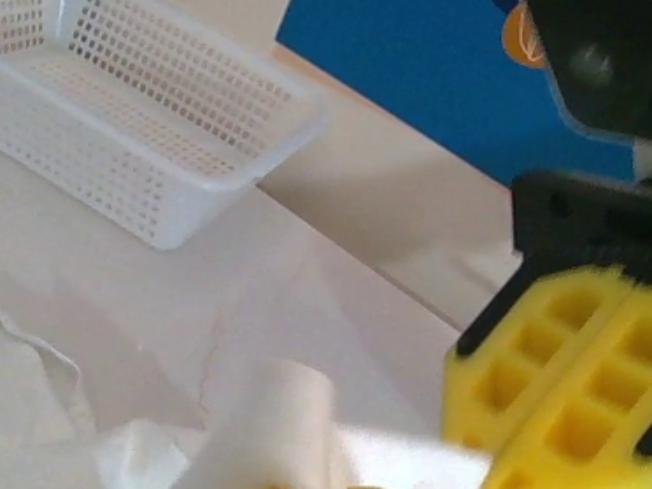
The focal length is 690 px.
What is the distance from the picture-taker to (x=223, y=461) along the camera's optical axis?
0.091 m

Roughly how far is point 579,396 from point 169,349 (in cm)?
40.3

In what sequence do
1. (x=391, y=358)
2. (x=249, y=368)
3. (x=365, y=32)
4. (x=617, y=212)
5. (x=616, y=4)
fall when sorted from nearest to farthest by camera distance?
(x=616, y=4)
(x=617, y=212)
(x=249, y=368)
(x=391, y=358)
(x=365, y=32)

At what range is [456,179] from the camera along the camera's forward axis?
0.679 metres

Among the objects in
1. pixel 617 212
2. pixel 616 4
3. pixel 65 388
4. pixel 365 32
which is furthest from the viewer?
pixel 365 32

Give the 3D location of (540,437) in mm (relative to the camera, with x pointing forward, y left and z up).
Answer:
(129, -40, -36)

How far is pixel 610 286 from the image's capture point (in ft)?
0.479

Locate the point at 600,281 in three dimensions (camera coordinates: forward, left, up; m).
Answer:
(0.148, -0.059, -0.008)

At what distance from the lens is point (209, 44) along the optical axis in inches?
28.07

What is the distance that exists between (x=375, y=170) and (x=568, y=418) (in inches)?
23.32

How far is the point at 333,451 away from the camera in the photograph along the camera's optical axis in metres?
0.089

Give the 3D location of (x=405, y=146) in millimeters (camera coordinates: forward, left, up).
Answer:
(691, -79, 97)

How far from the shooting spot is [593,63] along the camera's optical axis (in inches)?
5.26

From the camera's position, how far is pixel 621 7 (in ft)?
0.398

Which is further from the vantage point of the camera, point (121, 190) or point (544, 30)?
point (121, 190)

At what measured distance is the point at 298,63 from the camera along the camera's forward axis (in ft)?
2.334

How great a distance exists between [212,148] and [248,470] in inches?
25.80

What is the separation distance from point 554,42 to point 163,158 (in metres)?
0.393

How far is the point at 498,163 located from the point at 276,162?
0.733 ft

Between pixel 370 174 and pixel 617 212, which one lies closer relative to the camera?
pixel 617 212

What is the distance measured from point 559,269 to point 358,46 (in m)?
0.557

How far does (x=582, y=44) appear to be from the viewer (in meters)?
0.132

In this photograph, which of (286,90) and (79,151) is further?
(286,90)
